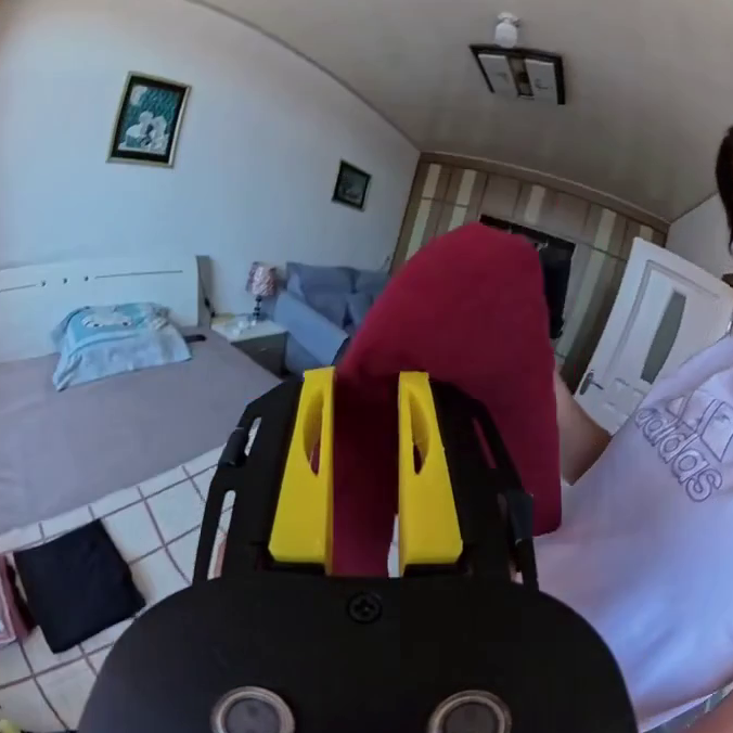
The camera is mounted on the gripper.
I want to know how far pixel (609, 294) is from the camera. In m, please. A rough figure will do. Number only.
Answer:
3.2
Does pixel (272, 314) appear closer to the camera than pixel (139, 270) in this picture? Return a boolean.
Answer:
False
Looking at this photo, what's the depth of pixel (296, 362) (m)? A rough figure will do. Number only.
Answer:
2.7
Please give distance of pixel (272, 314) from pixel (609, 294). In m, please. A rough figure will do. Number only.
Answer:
4.1
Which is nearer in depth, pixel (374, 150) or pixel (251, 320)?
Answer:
pixel (251, 320)
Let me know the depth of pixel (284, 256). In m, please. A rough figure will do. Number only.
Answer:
2.8
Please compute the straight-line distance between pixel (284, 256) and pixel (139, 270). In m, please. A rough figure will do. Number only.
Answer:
1.4
